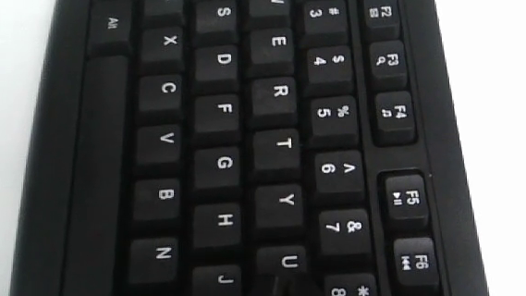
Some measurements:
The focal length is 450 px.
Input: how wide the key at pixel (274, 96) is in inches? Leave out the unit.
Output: 0.6
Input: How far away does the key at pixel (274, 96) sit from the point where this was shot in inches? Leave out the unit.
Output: 5.8
